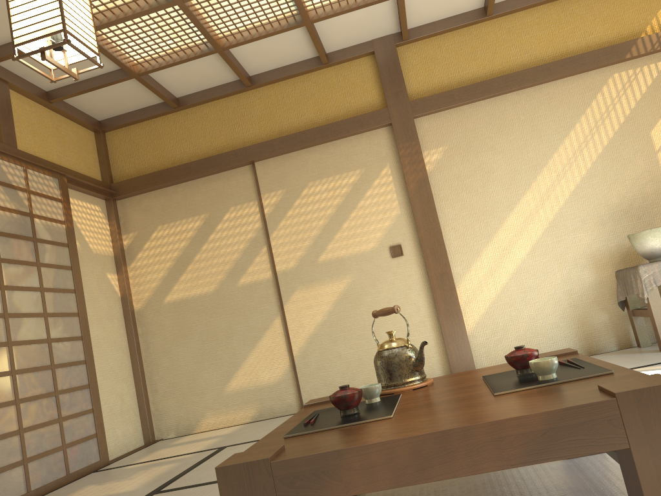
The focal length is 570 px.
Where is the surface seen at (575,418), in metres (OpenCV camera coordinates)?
(0.50, 0.35, 1.16)

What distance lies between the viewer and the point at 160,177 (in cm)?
524

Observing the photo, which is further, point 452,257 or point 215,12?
point 452,257

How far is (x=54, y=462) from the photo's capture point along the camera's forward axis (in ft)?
12.2

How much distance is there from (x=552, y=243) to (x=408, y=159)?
1.36 metres

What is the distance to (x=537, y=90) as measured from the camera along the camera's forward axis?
477 centimetres

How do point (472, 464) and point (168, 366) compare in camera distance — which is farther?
point (168, 366)

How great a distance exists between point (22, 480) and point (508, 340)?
3537 mm

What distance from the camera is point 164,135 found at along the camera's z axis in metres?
5.35

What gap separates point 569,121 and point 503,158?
596 mm

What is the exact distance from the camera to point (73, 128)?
5.08m

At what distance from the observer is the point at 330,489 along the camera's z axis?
48.8 inches

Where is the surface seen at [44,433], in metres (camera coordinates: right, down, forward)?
(-1.85, 1.20, 3.70)

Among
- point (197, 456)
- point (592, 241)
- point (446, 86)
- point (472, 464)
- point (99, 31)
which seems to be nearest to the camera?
point (472, 464)

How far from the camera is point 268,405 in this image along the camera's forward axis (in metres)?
4.93

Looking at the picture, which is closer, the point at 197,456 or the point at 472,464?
the point at 472,464

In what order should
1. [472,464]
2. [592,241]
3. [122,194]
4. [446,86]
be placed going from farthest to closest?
[122,194] > [446,86] > [592,241] > [472,464]

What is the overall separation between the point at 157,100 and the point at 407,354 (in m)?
4.13

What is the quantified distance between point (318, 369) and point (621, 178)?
2.91m

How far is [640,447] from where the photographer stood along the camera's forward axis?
1.14 metres

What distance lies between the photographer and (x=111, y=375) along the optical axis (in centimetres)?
476

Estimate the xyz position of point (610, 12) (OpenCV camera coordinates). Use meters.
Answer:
(2.32, -1.94, 4.73)

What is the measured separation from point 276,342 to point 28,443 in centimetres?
204
